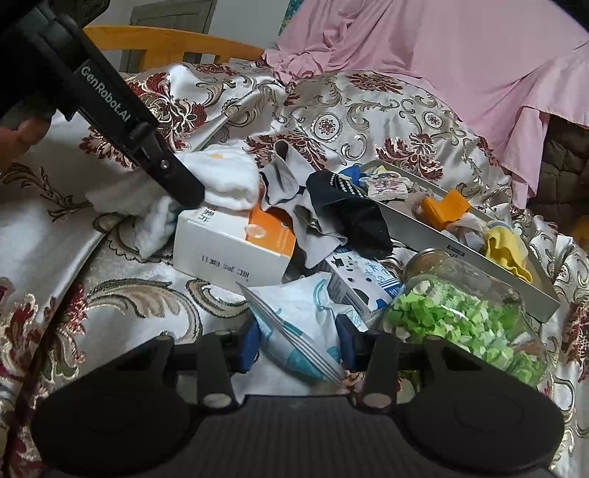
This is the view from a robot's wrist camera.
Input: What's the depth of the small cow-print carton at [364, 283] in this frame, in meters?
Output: Close to 0.211 m.
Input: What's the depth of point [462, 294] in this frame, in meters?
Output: Close to 0.196 m.
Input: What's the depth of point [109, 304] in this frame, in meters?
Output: Close to 0.126 m.
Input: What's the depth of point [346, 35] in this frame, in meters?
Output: Close to 0.828 m.
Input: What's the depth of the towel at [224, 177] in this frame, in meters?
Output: Close to 0.174 m.
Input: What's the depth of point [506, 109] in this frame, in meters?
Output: Close to 0.680 m.
